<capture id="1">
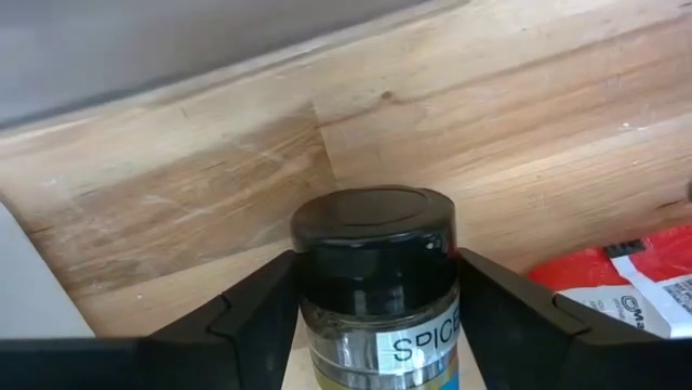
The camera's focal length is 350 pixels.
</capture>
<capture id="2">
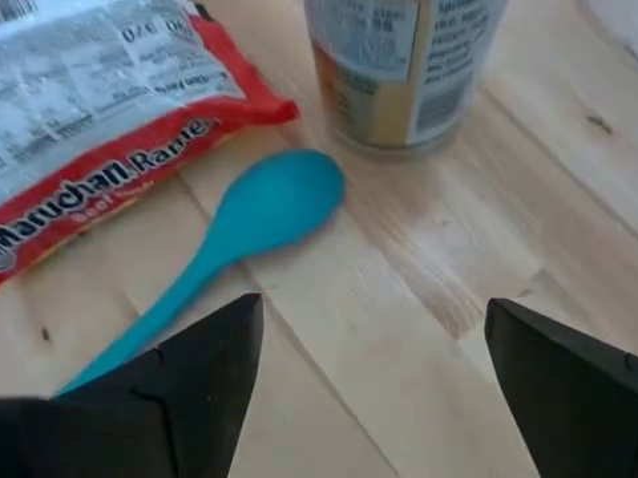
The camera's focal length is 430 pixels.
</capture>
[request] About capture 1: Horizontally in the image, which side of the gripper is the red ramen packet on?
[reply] right
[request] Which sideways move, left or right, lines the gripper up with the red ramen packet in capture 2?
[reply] left
